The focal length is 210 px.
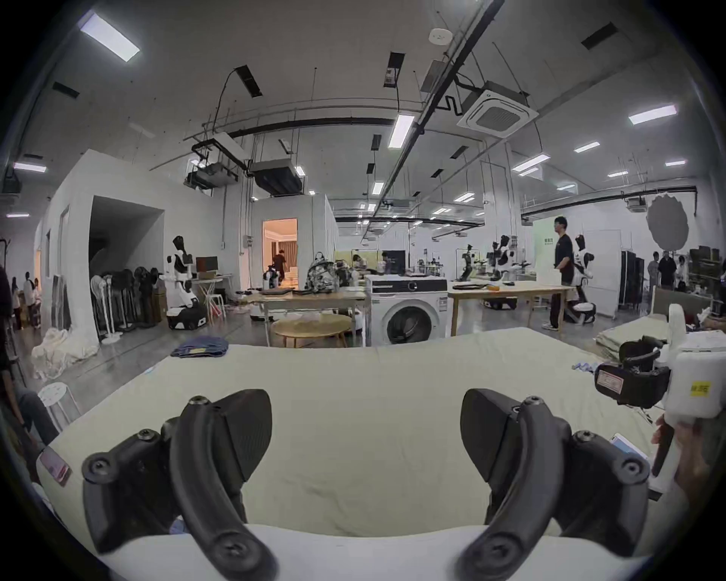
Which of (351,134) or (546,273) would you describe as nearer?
(546,273)

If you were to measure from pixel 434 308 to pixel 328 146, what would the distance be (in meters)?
7.47

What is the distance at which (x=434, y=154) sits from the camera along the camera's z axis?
6.91m

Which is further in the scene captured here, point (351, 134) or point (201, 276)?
point (351, 134)

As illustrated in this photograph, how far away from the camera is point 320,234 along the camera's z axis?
244.08 inches

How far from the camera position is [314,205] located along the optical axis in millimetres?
6073

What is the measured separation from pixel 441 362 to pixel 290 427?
24.66 inches

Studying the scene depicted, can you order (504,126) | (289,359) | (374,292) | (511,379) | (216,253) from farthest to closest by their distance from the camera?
(216,253) > (504,126) > (374,292) > (289,359) > (511,379)

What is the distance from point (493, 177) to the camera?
549.8 cm

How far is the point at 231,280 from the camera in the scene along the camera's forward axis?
17.494 ft

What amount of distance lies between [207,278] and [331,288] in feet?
13.30

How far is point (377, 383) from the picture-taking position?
2.274 feet

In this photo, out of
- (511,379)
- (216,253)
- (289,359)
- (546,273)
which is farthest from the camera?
(216,253)

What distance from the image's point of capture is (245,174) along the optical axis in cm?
499.1

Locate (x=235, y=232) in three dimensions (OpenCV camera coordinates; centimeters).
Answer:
(-361.6, -165.6, 524.9)

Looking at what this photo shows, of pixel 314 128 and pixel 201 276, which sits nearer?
pixel 201 276

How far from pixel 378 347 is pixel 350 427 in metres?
0.56

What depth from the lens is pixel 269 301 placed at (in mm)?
1498

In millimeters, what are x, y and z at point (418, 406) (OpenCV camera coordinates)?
(160, 335, 555)

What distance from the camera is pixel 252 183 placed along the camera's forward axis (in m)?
5.56

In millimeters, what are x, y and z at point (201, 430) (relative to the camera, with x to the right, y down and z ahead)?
(-67, 58, 60)

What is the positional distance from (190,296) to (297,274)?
3.62 m

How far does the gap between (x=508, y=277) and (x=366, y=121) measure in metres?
4.24
